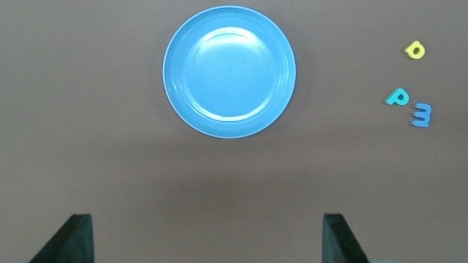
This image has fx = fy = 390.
Give the along-axis distance from the fingertip plane to the blue plate at pixel (228, 60). (Unit: cm) Leave out the unit.
43.7
From the gripper's perspective, how far above or below its aim is the blue plate at pixel (228, 60) (cm)?
4.5 up
